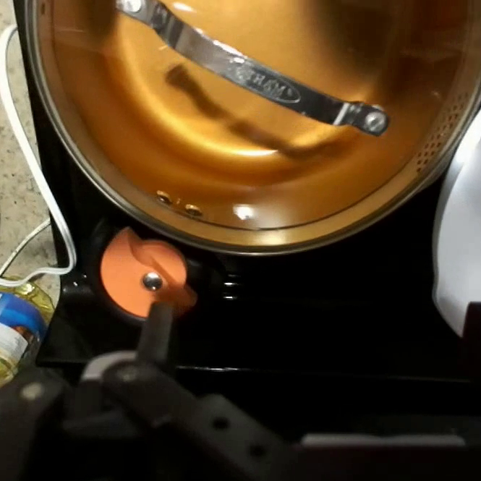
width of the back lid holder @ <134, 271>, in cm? About 6.2 cm
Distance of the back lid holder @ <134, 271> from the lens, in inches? About 12.2 in
